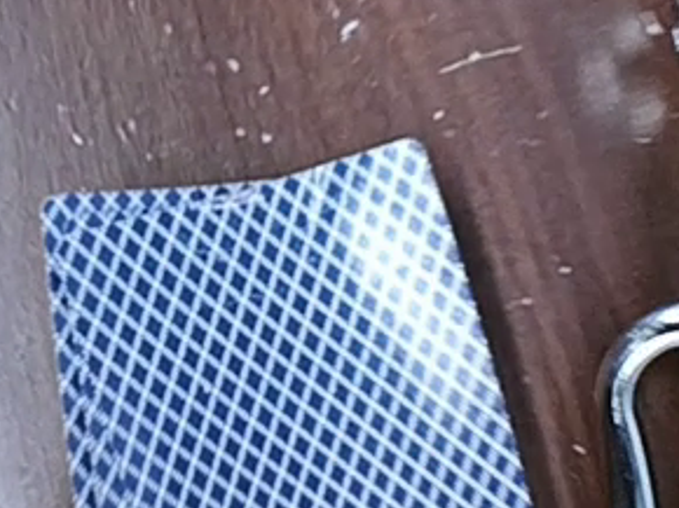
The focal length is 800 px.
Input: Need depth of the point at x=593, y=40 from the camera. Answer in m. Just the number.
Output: 0.162
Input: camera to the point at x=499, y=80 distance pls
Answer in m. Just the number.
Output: 0.157
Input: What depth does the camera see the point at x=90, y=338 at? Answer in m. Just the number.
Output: 0.115
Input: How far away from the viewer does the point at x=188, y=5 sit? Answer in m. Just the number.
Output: 0.148
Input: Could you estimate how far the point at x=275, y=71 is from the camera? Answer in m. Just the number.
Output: 0.150
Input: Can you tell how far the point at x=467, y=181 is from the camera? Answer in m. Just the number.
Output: 0.154
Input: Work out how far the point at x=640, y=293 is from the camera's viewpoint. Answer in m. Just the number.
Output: 0.158
